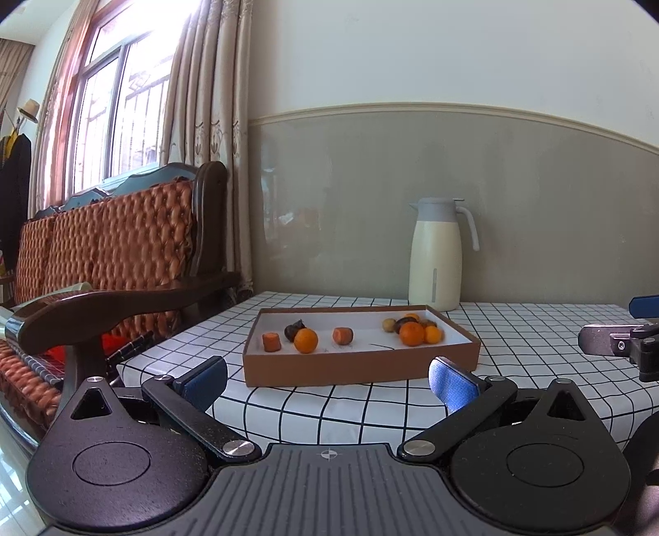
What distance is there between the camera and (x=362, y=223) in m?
0.872

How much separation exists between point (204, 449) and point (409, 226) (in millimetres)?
843

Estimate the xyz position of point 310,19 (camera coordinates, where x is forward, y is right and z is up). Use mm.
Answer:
(790, -65, 935)

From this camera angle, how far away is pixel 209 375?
11.7 cm

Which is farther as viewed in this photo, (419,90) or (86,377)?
(419,90)

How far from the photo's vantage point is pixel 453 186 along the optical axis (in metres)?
0.786

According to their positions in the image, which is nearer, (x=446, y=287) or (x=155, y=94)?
(x=446, y=287)

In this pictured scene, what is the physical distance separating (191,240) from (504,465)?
88.1 cm

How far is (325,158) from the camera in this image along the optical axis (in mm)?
864

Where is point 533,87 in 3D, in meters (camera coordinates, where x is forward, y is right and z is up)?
(0.658, 0.645, 0.621)

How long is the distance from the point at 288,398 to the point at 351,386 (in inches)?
3.35

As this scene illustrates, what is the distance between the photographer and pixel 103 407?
7.4 cm

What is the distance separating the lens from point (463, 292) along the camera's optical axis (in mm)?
827

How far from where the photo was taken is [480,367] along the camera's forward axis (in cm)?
41.8

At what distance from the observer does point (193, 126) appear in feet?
2.858

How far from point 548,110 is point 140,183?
54.70 inches

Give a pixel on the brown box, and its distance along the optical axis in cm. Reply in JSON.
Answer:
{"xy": [363, 365], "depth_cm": 39.3}

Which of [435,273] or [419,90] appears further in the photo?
[419,90]
